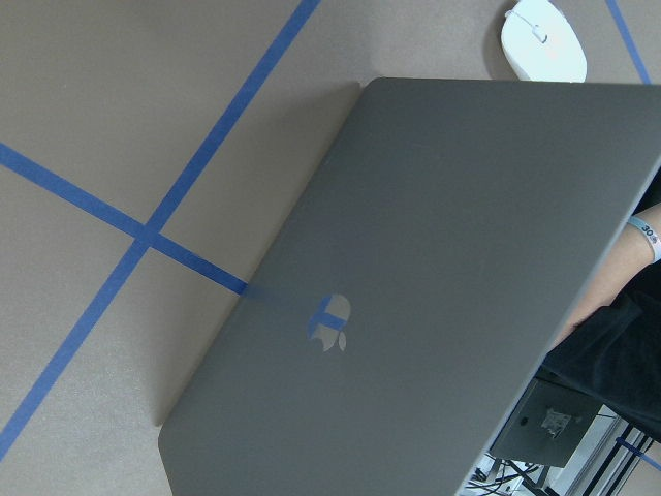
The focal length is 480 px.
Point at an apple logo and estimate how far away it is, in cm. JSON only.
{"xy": [326, 324], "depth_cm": 26.4}
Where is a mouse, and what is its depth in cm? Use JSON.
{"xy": [542, 49], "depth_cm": 38.8}
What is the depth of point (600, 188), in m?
0.184
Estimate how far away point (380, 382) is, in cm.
22.0
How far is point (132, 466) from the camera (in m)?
0.347
